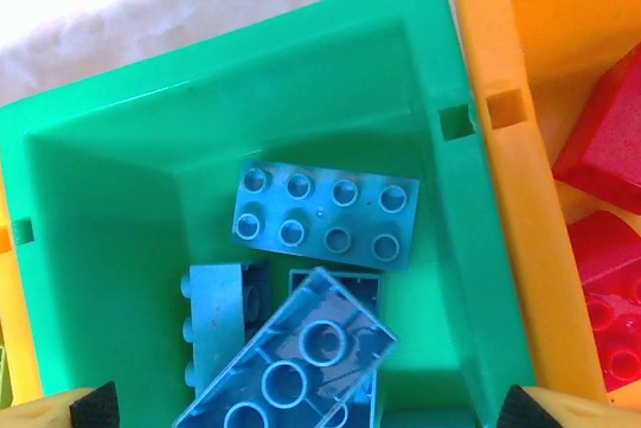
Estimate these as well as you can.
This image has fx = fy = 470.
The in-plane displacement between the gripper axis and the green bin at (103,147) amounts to 6.2cm left and 3.4cm up.
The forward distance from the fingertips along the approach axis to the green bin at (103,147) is 7.3cm.
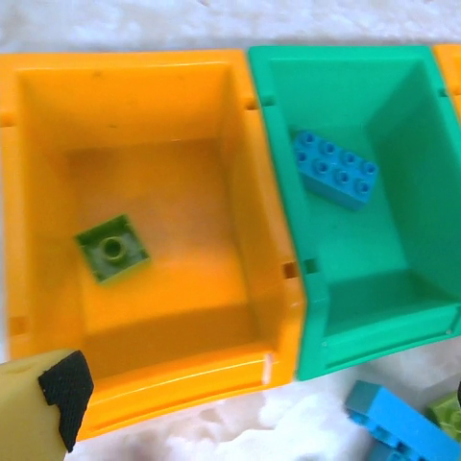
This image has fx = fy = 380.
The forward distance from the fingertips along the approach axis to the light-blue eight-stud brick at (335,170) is 18.7cm.
